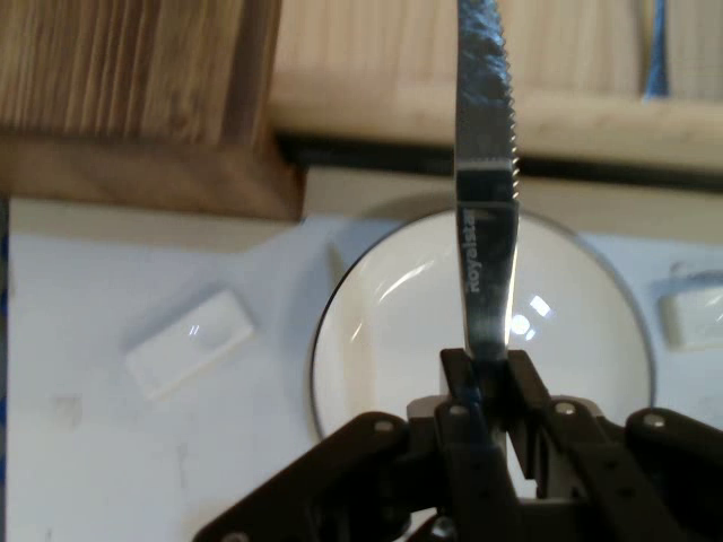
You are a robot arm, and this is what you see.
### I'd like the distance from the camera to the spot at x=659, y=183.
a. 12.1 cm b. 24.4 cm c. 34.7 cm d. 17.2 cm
c. 34.7 cm

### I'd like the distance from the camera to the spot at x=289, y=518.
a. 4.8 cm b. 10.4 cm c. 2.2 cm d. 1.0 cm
b. 10.4 cm

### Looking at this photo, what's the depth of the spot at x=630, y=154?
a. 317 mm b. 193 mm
a. 317 mm

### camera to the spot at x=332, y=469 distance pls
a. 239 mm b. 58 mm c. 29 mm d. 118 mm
d. 118 mm

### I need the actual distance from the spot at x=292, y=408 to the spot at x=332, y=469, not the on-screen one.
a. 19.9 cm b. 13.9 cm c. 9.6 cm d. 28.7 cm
d. 28.7 cm

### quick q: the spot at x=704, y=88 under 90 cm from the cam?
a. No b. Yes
b. Yes

